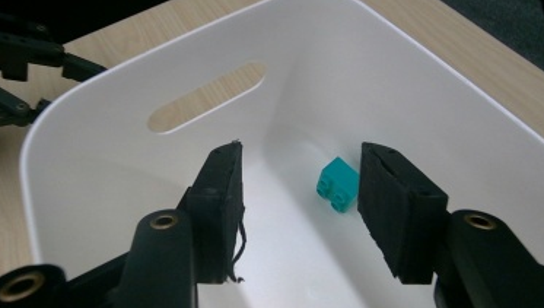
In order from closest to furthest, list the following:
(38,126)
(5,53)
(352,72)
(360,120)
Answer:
1. (38,126)
2. (352,72)
3. (360,120)
4. (5,53)

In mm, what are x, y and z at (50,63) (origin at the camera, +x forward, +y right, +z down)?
(268, -189, -77)

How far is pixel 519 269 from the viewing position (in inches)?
2.13

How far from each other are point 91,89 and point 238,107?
0.097 metres

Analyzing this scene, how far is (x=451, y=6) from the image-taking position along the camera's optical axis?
125.7 cm

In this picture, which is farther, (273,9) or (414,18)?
(414,18)

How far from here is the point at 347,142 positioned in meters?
0.252

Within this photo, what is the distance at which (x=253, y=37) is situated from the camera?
0.183 m

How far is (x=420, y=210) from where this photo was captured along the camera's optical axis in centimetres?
6.9

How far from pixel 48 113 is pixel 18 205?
204 millimetres

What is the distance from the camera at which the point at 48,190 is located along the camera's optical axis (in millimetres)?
136

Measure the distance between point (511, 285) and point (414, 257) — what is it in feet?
0.077

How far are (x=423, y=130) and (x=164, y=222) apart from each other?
15.5 cm

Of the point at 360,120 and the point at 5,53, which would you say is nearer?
the point at 360,120

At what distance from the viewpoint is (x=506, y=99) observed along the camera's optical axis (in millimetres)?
312

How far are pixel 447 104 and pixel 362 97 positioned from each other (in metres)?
0.060

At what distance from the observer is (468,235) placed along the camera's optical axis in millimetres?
62

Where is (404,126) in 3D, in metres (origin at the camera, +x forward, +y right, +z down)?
(0.188, 0.079, -0.017)

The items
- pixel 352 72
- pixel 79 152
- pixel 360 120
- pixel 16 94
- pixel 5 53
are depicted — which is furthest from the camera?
pixel 16 94

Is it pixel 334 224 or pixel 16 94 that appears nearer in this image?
pixel 334 224

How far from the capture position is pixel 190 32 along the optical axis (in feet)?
0.527

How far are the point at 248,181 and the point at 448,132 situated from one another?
168mm

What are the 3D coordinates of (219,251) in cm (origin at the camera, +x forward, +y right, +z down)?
(7.4, -1.2, 2.2)
